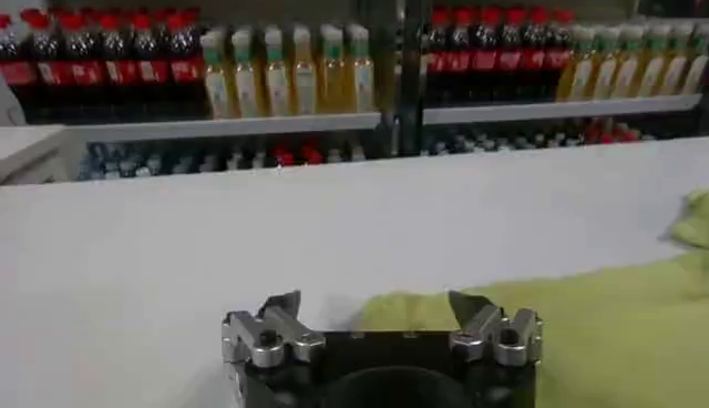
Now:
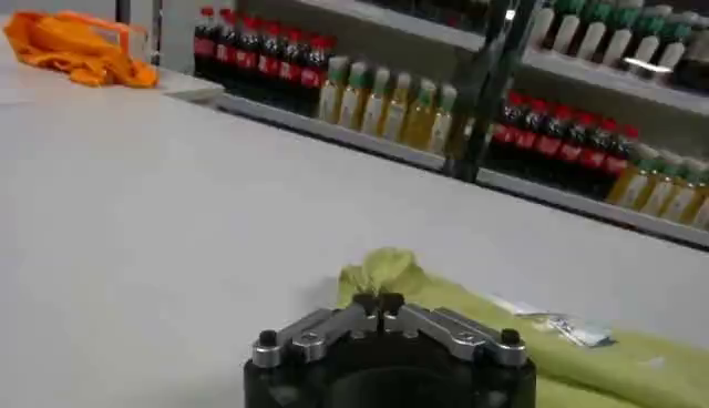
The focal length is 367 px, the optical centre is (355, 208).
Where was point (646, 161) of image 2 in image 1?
[584, 43]
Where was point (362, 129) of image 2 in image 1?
[273, 112]
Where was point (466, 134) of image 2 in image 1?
[397, 75]
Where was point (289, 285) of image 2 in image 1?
out of view
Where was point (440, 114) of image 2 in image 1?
[358, 63]
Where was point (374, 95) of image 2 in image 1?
[273, 66]
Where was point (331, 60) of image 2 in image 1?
[203, 39]
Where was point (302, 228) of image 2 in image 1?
out of view
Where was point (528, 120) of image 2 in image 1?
[457, 38]
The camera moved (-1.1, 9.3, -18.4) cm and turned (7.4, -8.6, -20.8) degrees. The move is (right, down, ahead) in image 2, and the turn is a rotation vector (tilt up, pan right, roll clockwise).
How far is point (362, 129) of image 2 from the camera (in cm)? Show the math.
In image 1: (273, 112)
Lens distortion: small
Without the rotation = (273, 112) rotated by (-7.4, 8.6, 20.8) degrees = (359, 149)
Disparity in y = 149 - 129 = 20 px
Pixels from centre = 149 - 208 = -59 px
Depth = (focal length * move down - pixels from centre * move ahead) / disparity = (367 * 9.3 - (-59) * (-18.4)) / 20 = (3413.1 - 1085.6) / 20 = 2327.5 / 20 = 116.4 cm
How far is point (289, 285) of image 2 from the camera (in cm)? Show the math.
In image 1: out of view, so can't triangulate
Depth by eye ~ 26.4 cm
